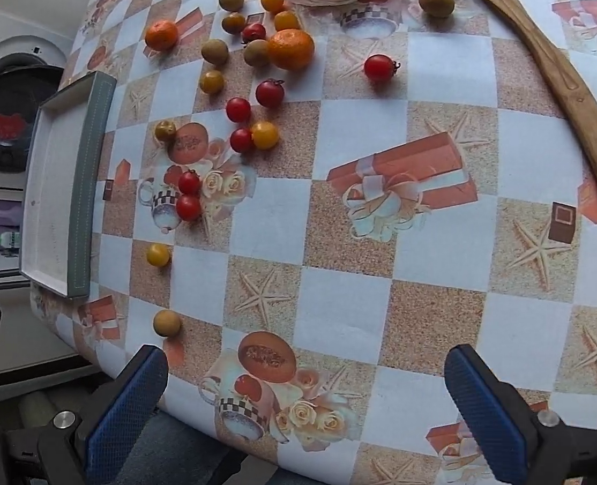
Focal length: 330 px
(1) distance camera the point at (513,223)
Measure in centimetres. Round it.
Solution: I'd say 18 cm.
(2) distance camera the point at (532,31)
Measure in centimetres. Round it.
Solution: I'd say 16 cm.
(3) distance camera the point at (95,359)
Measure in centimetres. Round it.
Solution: I'd say 35 cm.
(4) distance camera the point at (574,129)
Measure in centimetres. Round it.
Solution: I'd say 16 cm.
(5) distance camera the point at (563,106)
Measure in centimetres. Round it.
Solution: I'd say 16 cm.
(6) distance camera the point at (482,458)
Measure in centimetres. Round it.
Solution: I'd say 18 cm.
